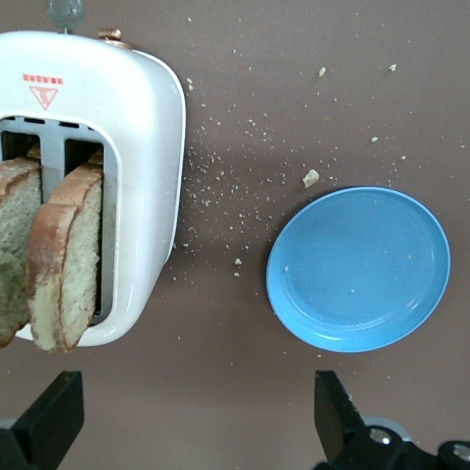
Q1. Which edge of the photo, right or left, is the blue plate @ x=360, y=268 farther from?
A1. left

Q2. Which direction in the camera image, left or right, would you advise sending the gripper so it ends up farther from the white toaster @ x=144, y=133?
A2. right

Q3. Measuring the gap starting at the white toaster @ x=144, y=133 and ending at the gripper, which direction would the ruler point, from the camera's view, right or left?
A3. right

